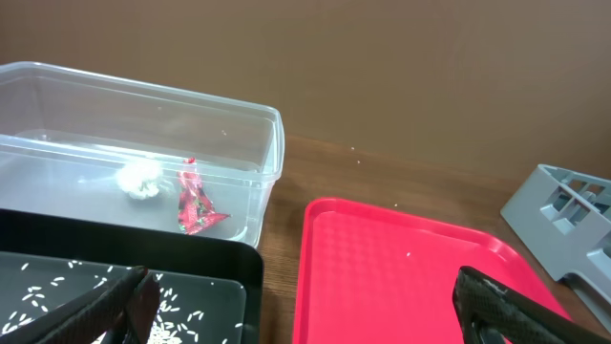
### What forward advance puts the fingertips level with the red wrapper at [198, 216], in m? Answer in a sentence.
The approach-axis offset between the TCP and the red wrapper at [198, 216] is 0.183 m.

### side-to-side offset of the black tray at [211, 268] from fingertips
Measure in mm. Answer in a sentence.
Lining my fingers up with the black tray at [211, 268] takes a sideways move of 86 mm left.

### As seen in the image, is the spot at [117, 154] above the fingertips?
Yes.

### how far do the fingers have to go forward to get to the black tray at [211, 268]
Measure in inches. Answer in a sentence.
Projected onto the approach axis, the distance from the fingertips to the black tray at [211, 268] comes to 5.7 in.

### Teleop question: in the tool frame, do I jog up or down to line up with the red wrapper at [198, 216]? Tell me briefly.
Go down.

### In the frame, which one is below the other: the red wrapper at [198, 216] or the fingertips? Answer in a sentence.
The fingertips appear below the red wrapper at [198, 216] in the frame.

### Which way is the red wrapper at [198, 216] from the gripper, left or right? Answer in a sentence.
Aligning the TCP with the red wrapper at [198, 216] requires a shift to the left.

